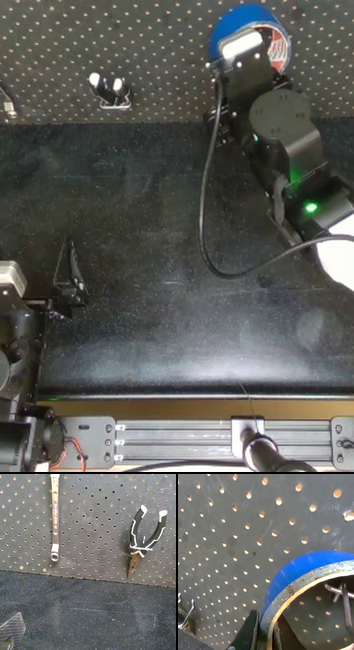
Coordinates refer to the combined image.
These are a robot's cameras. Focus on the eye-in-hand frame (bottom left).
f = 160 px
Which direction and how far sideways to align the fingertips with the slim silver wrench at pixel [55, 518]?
Left: 0.10m

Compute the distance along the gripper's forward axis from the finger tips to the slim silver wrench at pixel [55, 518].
0.24m

